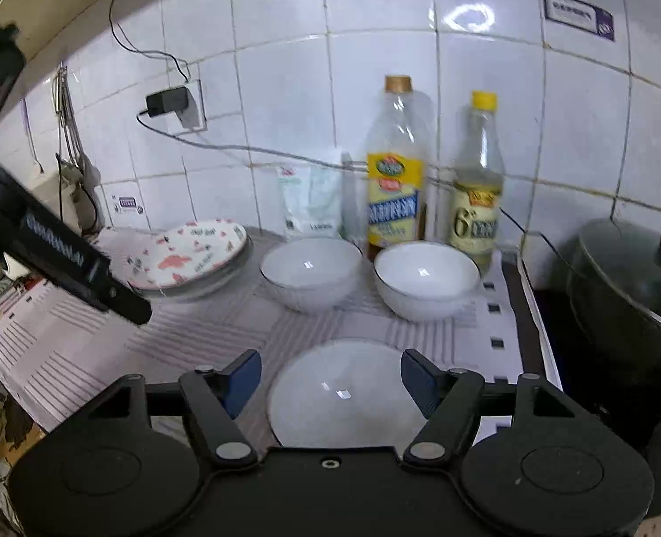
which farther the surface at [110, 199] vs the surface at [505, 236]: The surface at [110, 199]
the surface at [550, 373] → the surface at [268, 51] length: 58.1 centimetres
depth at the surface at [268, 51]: 43.0 centimetres
